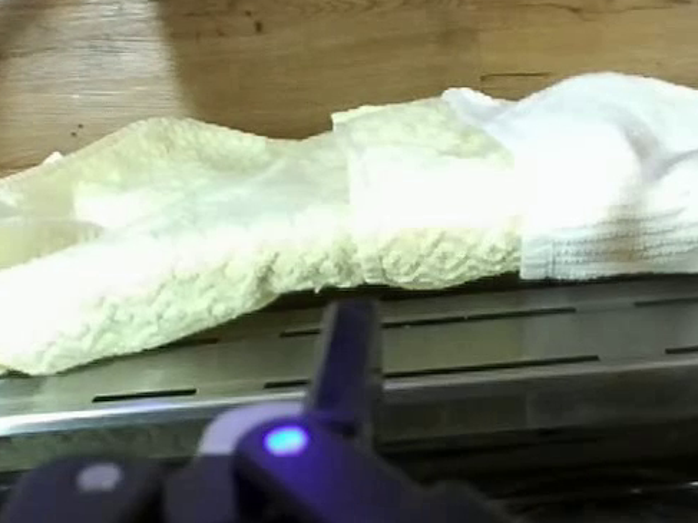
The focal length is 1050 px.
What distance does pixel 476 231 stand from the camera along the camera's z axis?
395 millimetres

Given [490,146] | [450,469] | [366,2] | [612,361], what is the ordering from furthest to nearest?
1. [366,2]
2. [490,146]
3. [612,361]
4. [450,469]

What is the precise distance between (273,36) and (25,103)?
12.76 inches

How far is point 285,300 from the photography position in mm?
450

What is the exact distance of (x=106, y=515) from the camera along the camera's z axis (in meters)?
0.105

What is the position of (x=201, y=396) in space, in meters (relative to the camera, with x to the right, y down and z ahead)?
(-0.052, 0.048, 0.390)

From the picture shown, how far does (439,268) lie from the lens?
40.4cm

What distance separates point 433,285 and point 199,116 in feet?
3.197

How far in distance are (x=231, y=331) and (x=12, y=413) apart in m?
0.091

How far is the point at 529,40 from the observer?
4.189ft

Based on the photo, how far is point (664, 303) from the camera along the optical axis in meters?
0.426

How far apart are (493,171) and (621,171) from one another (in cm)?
4.9

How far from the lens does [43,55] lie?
52.91 inches

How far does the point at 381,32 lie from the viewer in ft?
4.232

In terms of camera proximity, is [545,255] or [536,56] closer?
[545,255]

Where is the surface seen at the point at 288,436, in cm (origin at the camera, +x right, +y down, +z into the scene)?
(-0.6, 1.9, 11.8)

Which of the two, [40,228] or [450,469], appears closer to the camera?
[450,469]

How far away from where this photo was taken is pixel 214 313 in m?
0.418

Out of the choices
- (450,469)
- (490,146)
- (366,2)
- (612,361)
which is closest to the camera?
(450,469)

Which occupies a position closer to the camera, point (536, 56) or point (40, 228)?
point (40, 228)

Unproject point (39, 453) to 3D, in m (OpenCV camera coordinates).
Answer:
(-0.102, 0.064, 0.368)

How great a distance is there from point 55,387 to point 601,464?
20.4cm

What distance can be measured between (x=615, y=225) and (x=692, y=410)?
3.13 inches
